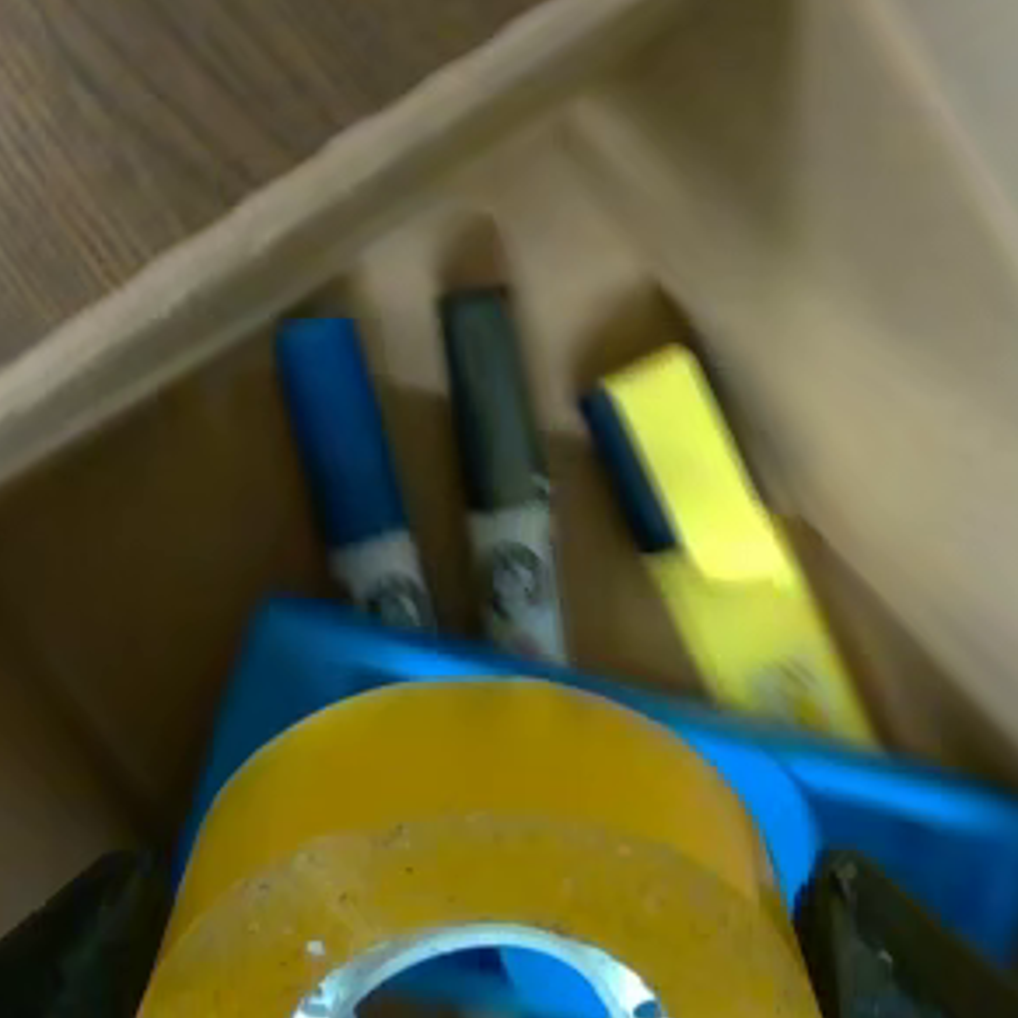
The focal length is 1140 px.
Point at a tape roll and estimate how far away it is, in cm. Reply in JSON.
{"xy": [460, 816], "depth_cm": 7.4}
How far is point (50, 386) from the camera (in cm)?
10.6
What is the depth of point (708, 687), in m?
0.216
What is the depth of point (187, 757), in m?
0.207
